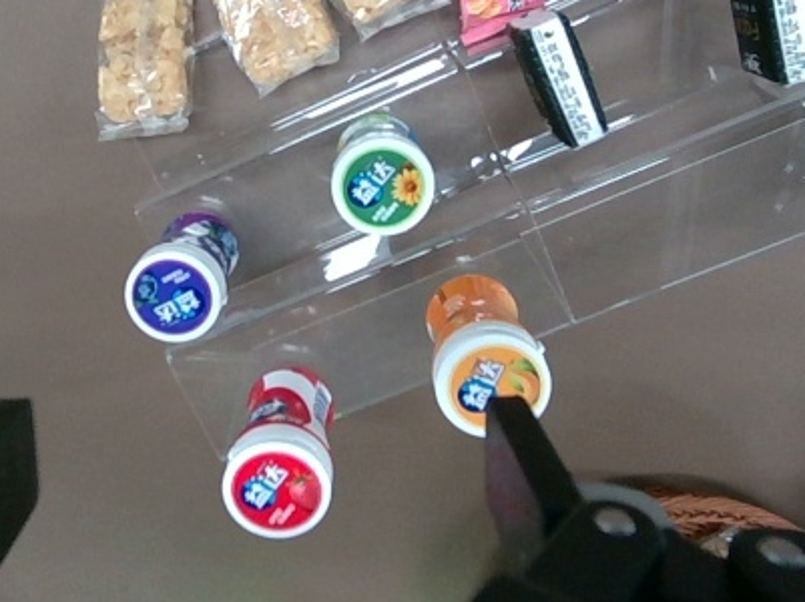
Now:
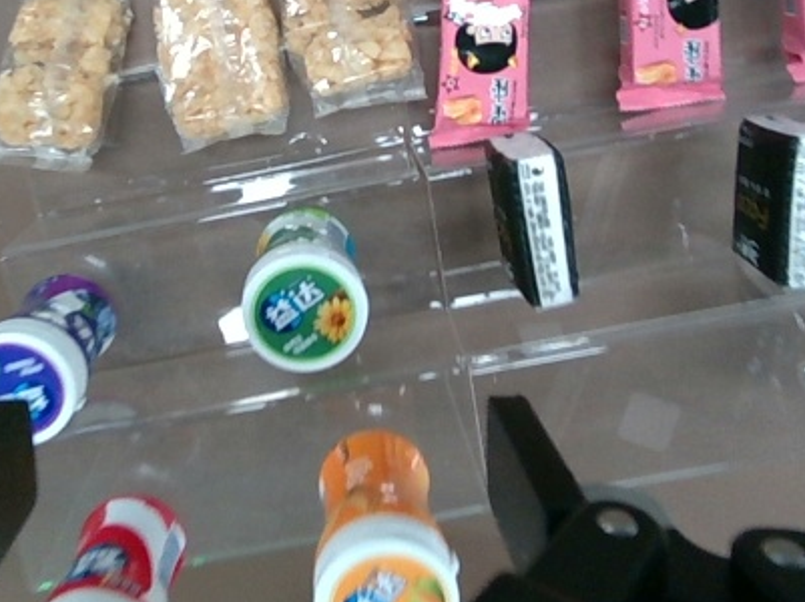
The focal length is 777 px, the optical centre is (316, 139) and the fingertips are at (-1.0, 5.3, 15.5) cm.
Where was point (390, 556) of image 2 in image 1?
[487, 348]
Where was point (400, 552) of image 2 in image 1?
[494, 343]
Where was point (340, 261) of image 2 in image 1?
[402, 141]
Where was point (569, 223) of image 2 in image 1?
[586, 72]
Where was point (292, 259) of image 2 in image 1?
[363, 146]
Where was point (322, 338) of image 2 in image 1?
[401, 204]
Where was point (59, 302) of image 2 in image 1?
[190, 229]
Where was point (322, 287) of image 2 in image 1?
[392, 163]
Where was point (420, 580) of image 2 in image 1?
[515, 362]
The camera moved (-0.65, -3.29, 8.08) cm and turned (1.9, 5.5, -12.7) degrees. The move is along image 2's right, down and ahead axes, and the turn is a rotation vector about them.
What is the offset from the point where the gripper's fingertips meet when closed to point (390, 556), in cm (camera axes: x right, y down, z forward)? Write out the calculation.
In image 1: (487, 348)
Lens distortion: small
With the camera's turn undone = (487, 348) rotated by (-1.9, -5.5, 12.7) degrees = (360, 397)
Parallax in y = 397 - 556 = -159 px
Pixels from centre = 397 - 139 = 258 px
Depth = (focal length * move down - pixels from centre * move ahead) / parallax = (777 * (-3.29) - 258 * 8.08) / (-159) = (-2556.33 - 2084.64) / (-159) = -4640.97 / (-159) = 29.2 cm
Right of the camera ≈ 2.8 cm
Down from the camera ≈ 15.9 cm
From the fingertips = (right, down, depth) - fingertips = (2.8, 15.9, 29.2) - (-1.0, 5.3, 15.5) = (3.8, 10.6, 13.7) cm
Would closing now pinch that exact spot? no
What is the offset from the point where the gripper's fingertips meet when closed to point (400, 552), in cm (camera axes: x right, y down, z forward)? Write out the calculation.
In image 1: (494, 343)
Lens distortion: small
With the camera's turn undone = (494, 343) rotated by (-1.9, -5.5, 12.7) degrees = (367, 393)
Parallax in y = 393 - 552 = -159 px
Pixels from centre = 393 - 139 = 254 px
Depth = (focal length * move down - pixels from centre * move ahead) / parallax = (777 * (-3.29) - 254 * 8.08) / (-159) = (-2556.33 - 2052.32) / (-159) = -4608.65 / (-159) = 29.0 cm
Right of the camera ≈ 3.2 cm
Down from the camera ≈ 15.6 cm
From the fingertips = (right, down, depth) - fingertips = (3.2, 15.6, 29.0) - (-1.0, 5.3, 15.5) = (4.2, 10.3, 13.5) cm
Would closing now pinch that exact spot? no
